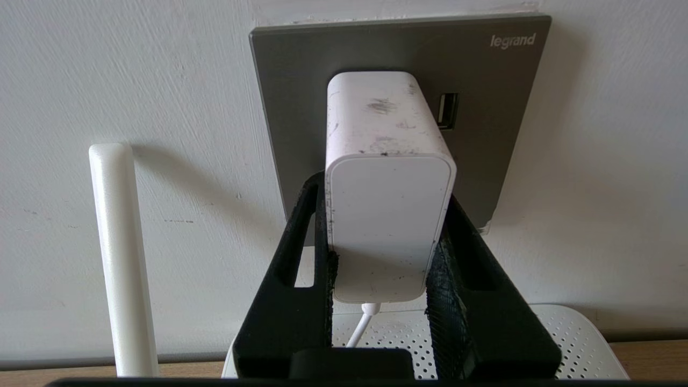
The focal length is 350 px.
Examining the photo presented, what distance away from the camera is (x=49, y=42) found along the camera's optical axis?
11.6 cm

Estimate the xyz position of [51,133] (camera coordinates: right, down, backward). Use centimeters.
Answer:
(-11.5, -2.5, -13.6)

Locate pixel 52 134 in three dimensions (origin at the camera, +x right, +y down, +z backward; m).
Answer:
(-0.115, -0.025, -0.136)

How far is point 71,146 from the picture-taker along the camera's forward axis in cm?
14.0

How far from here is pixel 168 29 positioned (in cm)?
11.4

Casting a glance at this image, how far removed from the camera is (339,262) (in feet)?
0.315

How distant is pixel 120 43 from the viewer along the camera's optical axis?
11.6 cm

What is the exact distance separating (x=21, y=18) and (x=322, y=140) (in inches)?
4.04

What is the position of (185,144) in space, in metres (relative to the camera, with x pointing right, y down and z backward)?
(-0.065, -0.022, -0.141)

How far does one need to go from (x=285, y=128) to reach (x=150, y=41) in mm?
53

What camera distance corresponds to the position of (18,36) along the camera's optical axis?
0.374ft

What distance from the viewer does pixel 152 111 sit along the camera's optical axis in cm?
13.2

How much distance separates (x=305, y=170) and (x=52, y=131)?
0.332 feet

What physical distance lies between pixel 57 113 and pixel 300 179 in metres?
0.095

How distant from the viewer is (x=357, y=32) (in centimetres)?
10.0

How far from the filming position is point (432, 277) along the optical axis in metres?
0.096

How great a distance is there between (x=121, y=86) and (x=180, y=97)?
21mm
